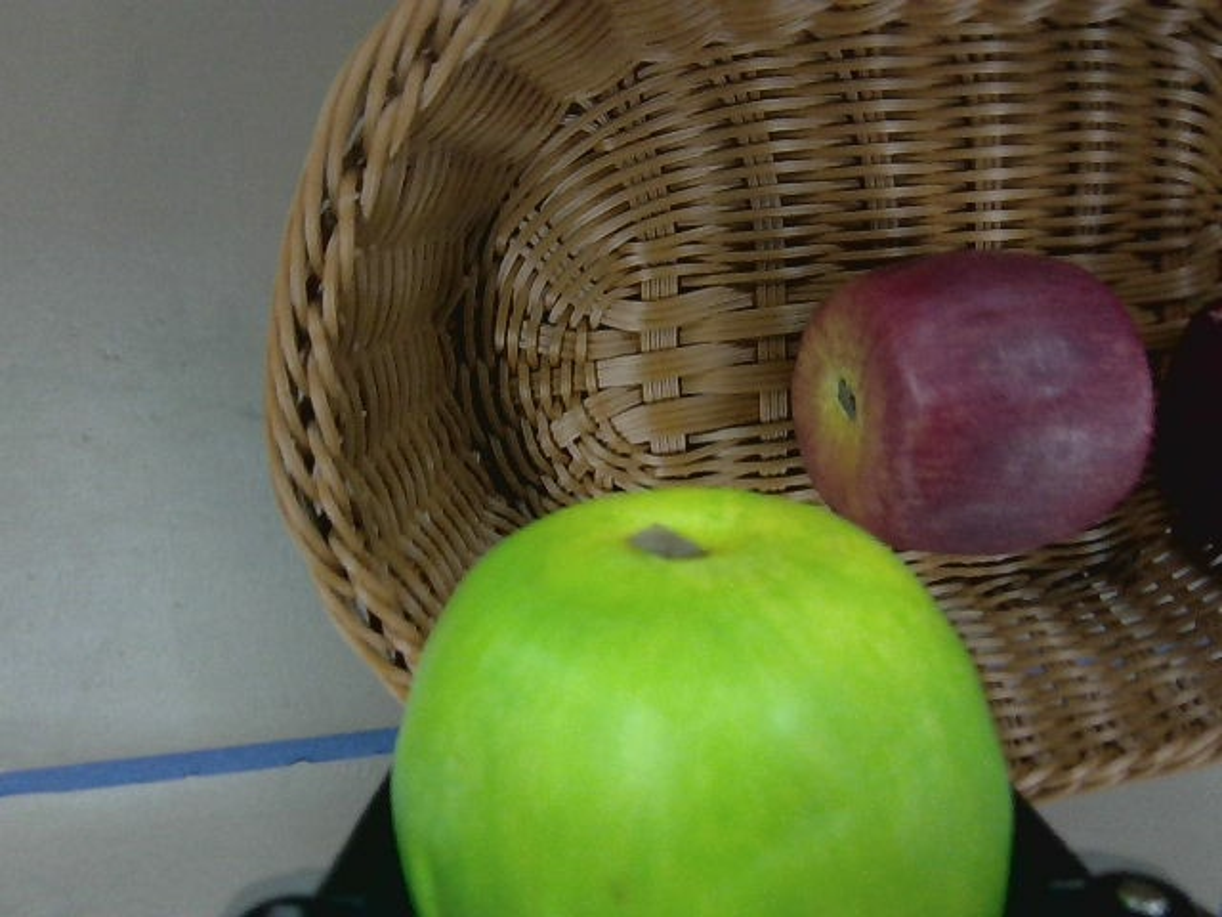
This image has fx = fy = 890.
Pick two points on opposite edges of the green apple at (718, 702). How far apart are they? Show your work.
Actual size ≈ 9.3 cm
Edges: (409, 702), (986, 702)
Size in the image = 986 - 409 = 577 px
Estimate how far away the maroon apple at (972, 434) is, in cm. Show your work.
Actual size ≈ 7.2 cm
Edges: (972, 253), (972, 553)
Size in the image = 553 - 253 = 300 px
Depth = focal length * actual size / size in the image = 890 * 7.2 / 300 = 21.4 cm
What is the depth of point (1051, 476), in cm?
20.1
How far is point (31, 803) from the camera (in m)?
0.29
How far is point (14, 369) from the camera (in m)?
0.25
